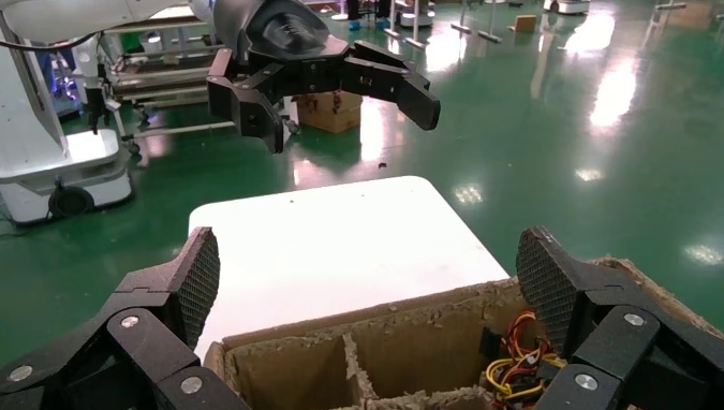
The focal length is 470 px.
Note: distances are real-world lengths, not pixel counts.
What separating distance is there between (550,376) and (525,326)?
0.048 metres

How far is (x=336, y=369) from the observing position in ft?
1.352

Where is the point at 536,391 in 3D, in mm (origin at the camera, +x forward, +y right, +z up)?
(325, 120, -128)

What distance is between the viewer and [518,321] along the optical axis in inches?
14.63

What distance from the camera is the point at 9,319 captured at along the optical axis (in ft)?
4.835

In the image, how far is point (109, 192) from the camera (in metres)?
2.051

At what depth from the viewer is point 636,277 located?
0.450 m

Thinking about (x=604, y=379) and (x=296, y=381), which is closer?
(x=604, y=379)

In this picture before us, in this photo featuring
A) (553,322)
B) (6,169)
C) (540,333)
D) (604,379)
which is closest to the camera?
(604,379)

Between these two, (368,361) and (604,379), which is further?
(368,361)

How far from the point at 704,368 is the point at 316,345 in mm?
334

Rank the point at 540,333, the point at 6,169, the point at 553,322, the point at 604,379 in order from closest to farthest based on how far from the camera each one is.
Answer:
the point at 604,379 → the point at 553,322 → the point at 540,333 → the point at 6,169

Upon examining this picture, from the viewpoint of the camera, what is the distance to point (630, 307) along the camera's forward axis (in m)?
0.105

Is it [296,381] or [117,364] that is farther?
[296,381]

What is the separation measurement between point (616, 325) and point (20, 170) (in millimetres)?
2158

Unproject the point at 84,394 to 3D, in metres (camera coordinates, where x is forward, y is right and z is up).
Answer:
(0.087, -0.054, -0.037)

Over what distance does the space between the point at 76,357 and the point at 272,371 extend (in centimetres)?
32.8

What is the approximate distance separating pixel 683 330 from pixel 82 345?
0.123 metres

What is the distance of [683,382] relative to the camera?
0.093 m

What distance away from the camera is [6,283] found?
1.618 meters

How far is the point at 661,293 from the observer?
42.7 cm

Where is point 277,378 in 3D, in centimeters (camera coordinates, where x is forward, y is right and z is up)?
(39.8, -7.4, -15.0)

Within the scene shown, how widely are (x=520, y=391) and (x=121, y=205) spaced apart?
212.6 centimetres
